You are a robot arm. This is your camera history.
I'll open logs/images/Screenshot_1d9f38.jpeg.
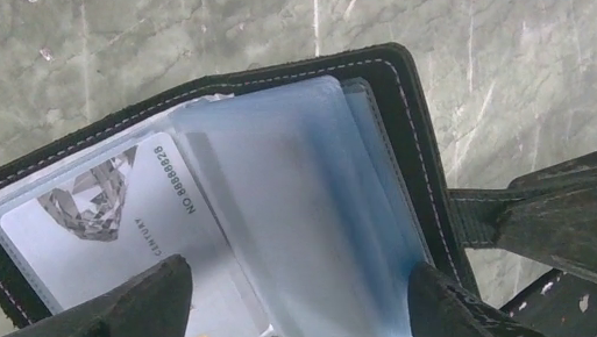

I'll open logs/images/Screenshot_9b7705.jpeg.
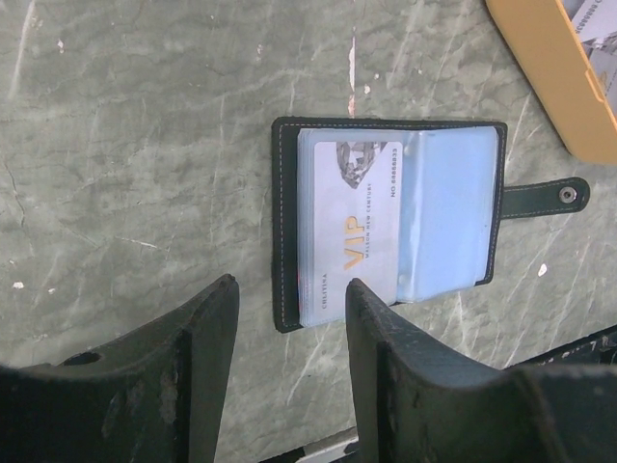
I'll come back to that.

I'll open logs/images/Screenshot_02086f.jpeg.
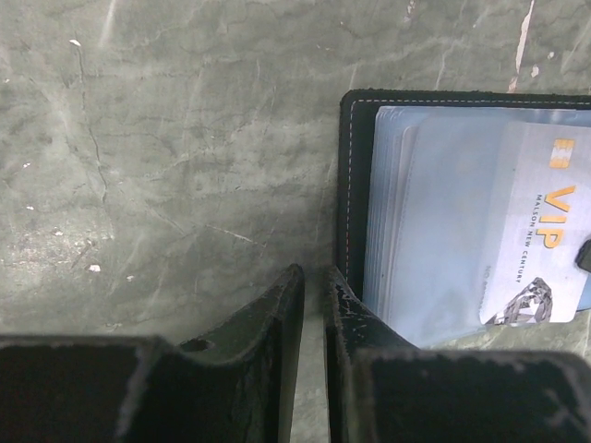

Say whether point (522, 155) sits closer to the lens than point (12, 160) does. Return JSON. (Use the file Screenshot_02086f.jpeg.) {"estimate": false}
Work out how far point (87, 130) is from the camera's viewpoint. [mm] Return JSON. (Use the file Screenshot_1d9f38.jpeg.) {"estimate_mm": 149}
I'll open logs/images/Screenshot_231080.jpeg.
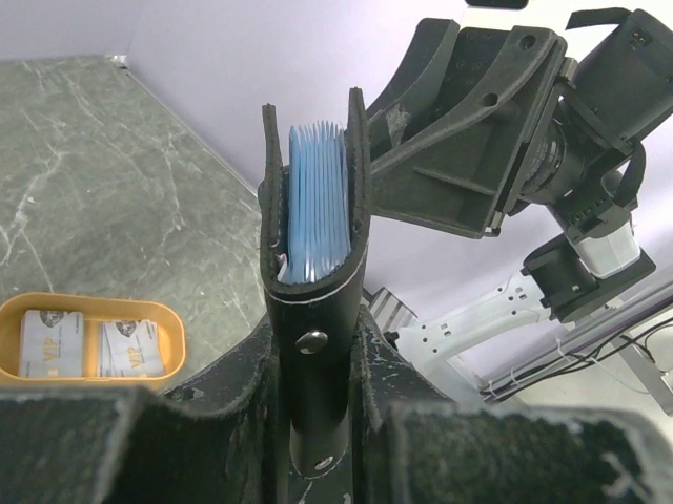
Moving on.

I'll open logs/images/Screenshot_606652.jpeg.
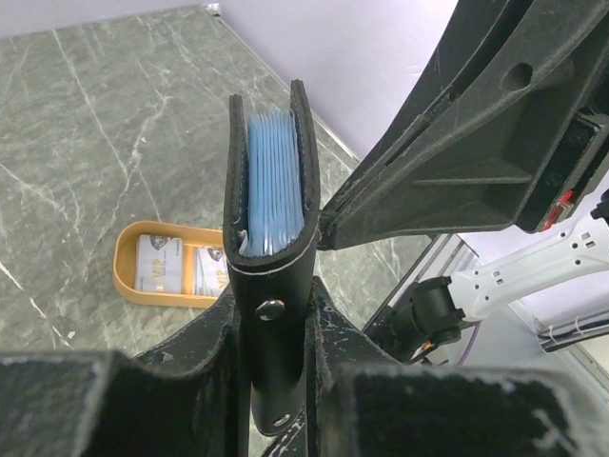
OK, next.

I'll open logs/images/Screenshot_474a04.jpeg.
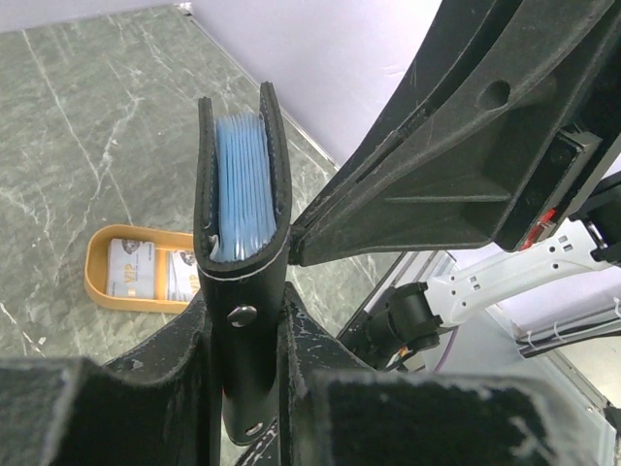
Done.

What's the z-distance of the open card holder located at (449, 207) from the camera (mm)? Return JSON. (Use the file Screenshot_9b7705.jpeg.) {"estimate_mm": 237}
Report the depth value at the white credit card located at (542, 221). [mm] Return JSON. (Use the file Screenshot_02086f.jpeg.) {"estimate_mm": 152}
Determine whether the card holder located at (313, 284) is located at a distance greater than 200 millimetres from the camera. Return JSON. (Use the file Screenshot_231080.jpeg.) {"estimate": false}
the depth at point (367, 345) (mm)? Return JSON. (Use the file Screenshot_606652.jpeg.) {"estimate_mm": 80}
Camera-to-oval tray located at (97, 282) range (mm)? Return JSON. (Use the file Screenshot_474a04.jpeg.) {"estimate_mm": 484}
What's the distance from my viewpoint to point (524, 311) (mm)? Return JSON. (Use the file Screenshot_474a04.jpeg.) {"estimate_mm": 852}
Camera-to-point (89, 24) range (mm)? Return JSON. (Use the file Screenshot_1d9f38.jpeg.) {"estimate_mm": 152}
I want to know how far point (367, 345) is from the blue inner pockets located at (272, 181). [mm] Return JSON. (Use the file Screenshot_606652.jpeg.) {"estimate_mm": 45}
